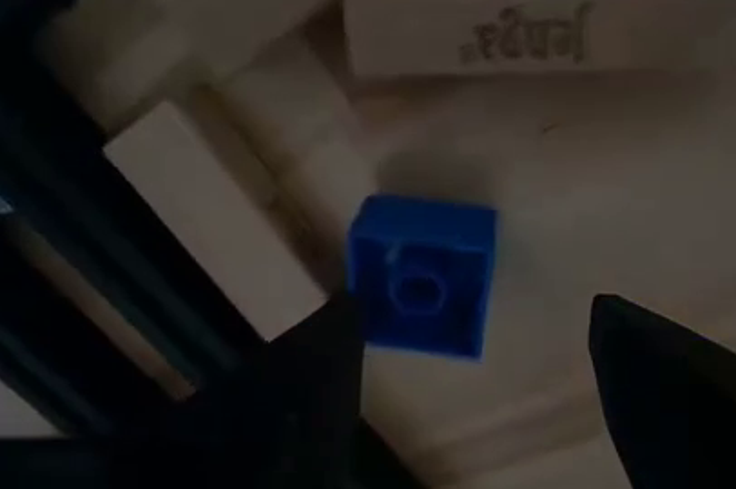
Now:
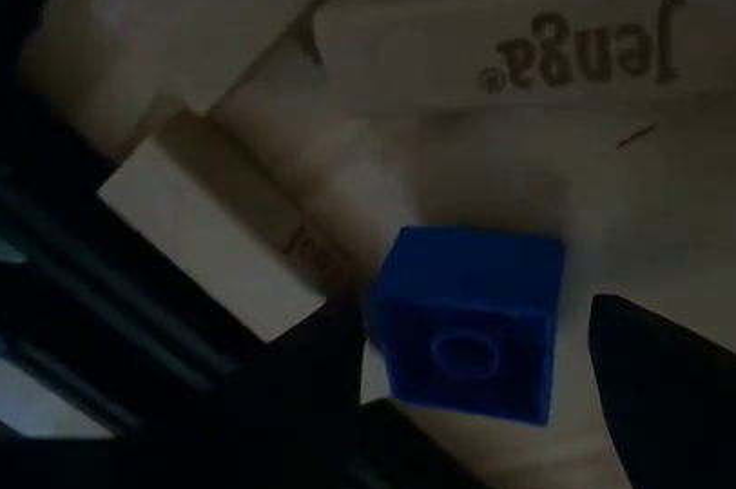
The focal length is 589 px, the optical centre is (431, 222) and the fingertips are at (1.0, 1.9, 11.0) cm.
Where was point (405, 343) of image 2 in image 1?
[370, 285]
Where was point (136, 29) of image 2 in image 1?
[184, 5]
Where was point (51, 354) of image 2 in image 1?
out of view
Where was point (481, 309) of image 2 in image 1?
[440, 246]
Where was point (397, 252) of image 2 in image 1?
[365, 212]
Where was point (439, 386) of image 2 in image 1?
[393, 326]
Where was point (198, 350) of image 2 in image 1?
[168, 305]
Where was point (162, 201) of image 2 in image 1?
[166, 158]
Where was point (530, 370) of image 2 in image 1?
[469, 306]
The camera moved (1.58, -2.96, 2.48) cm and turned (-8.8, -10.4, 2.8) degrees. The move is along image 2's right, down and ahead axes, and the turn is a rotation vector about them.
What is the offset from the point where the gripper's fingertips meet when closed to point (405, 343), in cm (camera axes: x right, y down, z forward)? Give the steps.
Match in image 1: (370, 285)
Lens distortion: small
Without the rotation = (370, 285) rotated by (8.8, 10.4, -2.8) degrees = (478, 194)
Disparity in y = 194 - 343 = -149 px
Pixels from centre = 194 - 222 = -28 px
Depth = (focal length * move down - pixels from centre * move ahead) / disparity = (589 * (-2.96) - (-28) * 2.48) / (-149) = (-1743.44 - (-69.44)) / (-149) = -1674 / (-149) = 11.2 cm
Right of the camera = (x - centre x) * depth / focal length = (405 - 431) * 11.2 / 589 = -0.5 cm
Down from the camera = (y - centre y) * depth / focal length = (343 - 222) * 11.2 / 589 = 2.3 cm
From the fingertips = (right, down, depth) - fingertips = (-0.5, 2.3, 11.2) - (1.0, 1.9, 11.0) = (-1.5, 0.4, 0.2) cm
Between the fingers? yes
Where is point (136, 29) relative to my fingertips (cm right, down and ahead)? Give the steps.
Match in image 1: (184, 5)
Lens distortion: small
Without the rotation = (184, 5) rotated by (8.8, 10.4, -2.8) degrees = (278, -78)
Disparity in x = 278 - 136 = 142 px
Pixels from centre = 278 - 431 = -153 px
Depth = (focal length * move right - pixels from centre * move ahead) / disparity = (589 * 1.58 - (-153) * 2.48) / 142 = (930.62 - (-379.44)) / 142 = 1310.06 / 142 = 9.2 cm
Right of the camera = (x - centre x) * depth / focal length = (136 - 431) * 9.2 / 589 = -4.6 cm
Down from the camera = (y - centre y) * depth / focal length = (29 - 222) * 9.2 / 589 = -3.0 cm
From the fingertips = (right, down, depth) - fingertips = (-4.6, -3.0, 9.2) - (1.0, 1.9, 11.0) = (-5.6, -4.9, -1.8) cm
Between the fingers? no
